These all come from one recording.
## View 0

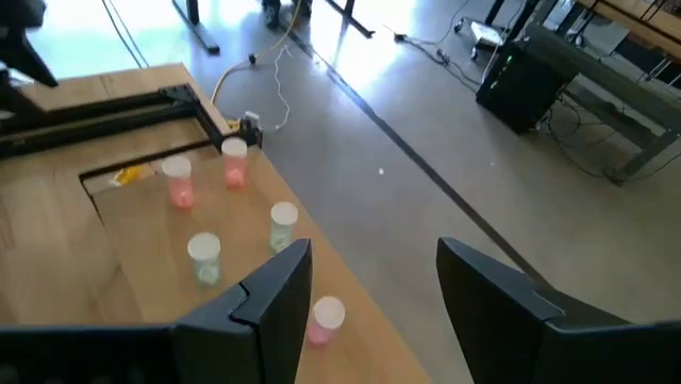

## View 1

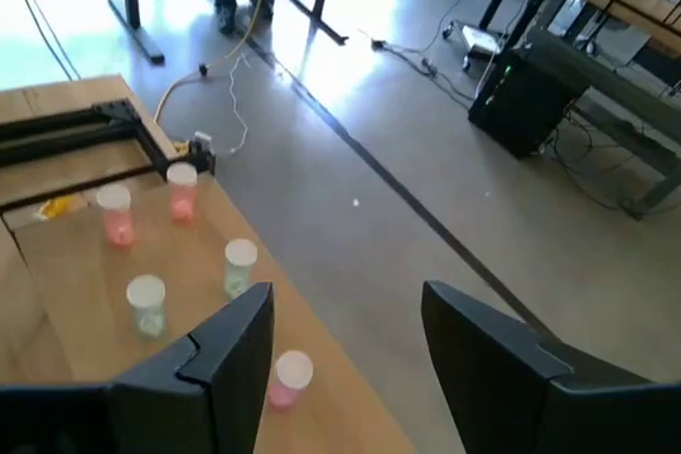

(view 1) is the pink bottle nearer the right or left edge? Left.
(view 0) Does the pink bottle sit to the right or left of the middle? Left.
